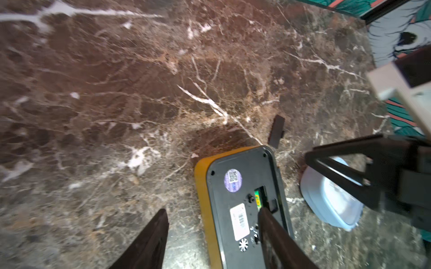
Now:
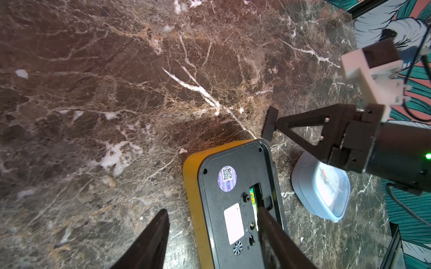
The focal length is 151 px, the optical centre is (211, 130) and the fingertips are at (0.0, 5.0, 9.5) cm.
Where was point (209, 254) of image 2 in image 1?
[216, 249]
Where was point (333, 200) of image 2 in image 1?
[345, 208]
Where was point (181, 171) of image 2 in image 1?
[193, 173]
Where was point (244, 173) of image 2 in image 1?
[249, 176]
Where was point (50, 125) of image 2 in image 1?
[92, 134]
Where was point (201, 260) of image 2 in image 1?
[210, 256]
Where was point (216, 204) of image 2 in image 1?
[222, 202]
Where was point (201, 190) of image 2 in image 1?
[209, 189]
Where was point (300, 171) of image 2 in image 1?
[308, 178]
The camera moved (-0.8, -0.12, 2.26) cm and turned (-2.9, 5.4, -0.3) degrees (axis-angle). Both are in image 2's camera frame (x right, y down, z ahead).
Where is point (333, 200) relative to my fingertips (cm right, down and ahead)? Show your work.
Match in image 1: (345, 208)
Lens distortion: small, but non-square pixels can throw off triangulation
Depth ≈ 23.9 cm
Right of the camera ≈ 19.4 cm
Down from the camera ≈ 10.4 cm
From the fingertips = (right, down, depth) - fingertips = (19.4, 10.4, 23.9) - (0.0, 5.0, 9.5) = (19.4, 5.4, 14.4) cm
Would the fingertips close on that exact spot? no
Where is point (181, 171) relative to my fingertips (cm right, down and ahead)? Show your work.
Match in image 1: (193, 173)
Lens distortion: small
With the camera's turn undone = (193, 173) rotated by (2.9, -5.4, 0.3) degrees = (178, 165)
Parallax in y = 165 - 171 = -6 px, too small to triangulate
Depth ≈ 16.4 cm
Right of the camera ≈ -3.3 cm
Down from the camera ≈ 4.1 cm
From the fingertips = (right, down, depth) - fingertips = (-3.3, 4.1, 16.4) - (0.0, 5.0, 9.5) = (-3.3, -0.9, 6.9) cm
Would the fingertips close on that exact spot? no
